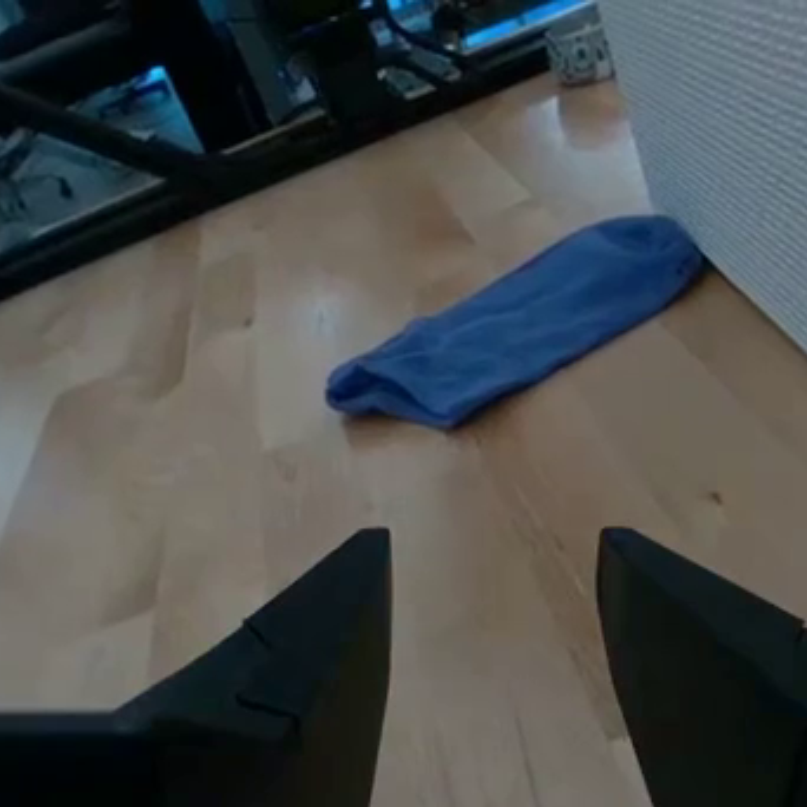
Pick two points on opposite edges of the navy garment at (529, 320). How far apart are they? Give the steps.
Real size ≈ 16.6 cm
Edge pixels: (359, 414), (685, 236)
Size in pixels = √((685 − 359)² + (414 − 236)²) = 371 px
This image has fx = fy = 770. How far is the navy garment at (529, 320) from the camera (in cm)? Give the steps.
Depth = focal length × real size / size in pixels = 770 × 16.6 / 371 = 34.5 cm
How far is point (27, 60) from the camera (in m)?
0.798
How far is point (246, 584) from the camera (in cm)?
27.6
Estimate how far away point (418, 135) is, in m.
0.620
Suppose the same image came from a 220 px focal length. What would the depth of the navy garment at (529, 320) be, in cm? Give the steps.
Depth = focal length × real size / size in pixels = 220 × 16.6 / 371 = 9.8 cm
